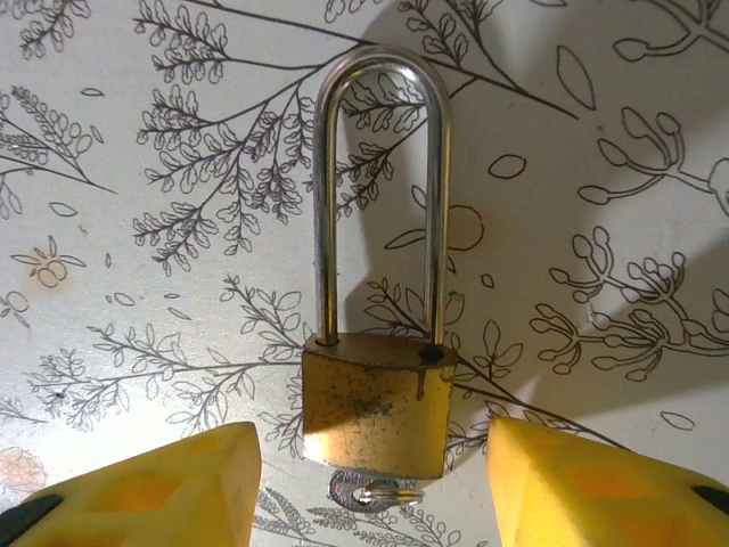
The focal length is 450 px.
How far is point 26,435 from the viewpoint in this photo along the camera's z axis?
125 mm

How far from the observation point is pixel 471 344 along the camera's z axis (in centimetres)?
9.1

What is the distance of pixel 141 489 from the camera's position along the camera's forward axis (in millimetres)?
71

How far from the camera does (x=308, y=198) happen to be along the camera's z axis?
8.7cm

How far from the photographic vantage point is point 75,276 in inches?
4.09

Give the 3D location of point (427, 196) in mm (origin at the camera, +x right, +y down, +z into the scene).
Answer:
(11, -14, 82)

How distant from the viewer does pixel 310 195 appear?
0.286ft

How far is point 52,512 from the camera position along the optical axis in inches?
2.37

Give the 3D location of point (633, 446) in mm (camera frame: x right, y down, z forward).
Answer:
(56, 36, 92)

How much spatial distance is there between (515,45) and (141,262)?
8.7 cm

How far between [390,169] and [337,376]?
0.04 metres

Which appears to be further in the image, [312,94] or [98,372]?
[98,372]

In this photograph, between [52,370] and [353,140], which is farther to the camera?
[52,370]

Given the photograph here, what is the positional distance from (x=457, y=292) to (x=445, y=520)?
0.06 meters

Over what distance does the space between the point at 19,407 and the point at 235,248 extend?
8.5 cm

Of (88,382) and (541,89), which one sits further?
(88,382)

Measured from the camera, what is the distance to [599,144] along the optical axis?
0.07 meters

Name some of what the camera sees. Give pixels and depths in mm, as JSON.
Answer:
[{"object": "brass padlock", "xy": [378, 401], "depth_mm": 85}, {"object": "key", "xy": [355, 492], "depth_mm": 108}]
